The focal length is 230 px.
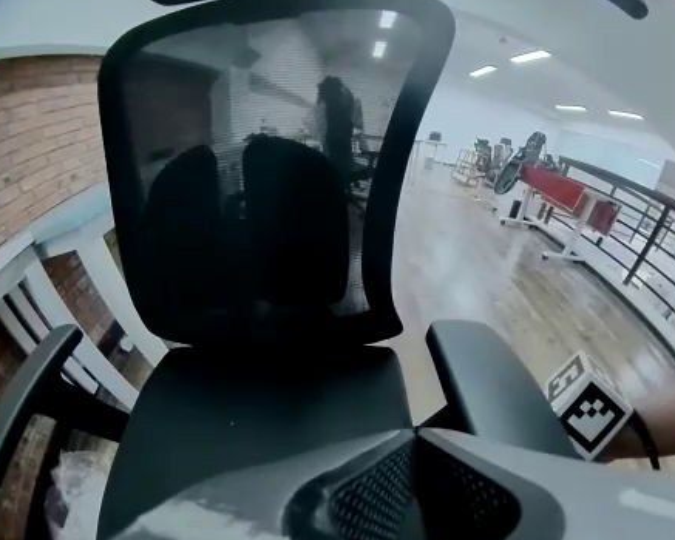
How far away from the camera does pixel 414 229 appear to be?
83.17 inches

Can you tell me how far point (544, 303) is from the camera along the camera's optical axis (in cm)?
111.2

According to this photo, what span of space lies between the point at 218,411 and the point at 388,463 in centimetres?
36.5

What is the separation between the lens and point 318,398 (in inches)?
13.15

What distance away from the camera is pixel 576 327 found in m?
0.891

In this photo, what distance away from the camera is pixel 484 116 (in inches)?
136.40

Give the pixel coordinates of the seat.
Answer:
(246,420)

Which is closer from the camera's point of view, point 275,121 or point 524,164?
point 275,121

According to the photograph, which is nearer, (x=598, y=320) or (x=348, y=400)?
(x=348, y=400)

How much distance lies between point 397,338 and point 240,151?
0.960 meters

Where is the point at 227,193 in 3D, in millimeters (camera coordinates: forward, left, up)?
(322, 150, 104)

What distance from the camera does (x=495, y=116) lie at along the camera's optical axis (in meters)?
3.380

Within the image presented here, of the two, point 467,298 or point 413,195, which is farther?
point 413,195

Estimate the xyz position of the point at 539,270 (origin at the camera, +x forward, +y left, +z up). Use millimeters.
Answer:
(1437, -1616, 66)

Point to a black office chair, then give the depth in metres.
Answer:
(269, 189), 0.317 metres

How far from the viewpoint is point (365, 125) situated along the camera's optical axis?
26.2 centimetres

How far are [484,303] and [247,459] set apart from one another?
4.447 ft

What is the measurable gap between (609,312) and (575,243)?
2.611 ft

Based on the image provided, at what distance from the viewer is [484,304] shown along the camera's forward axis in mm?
1168
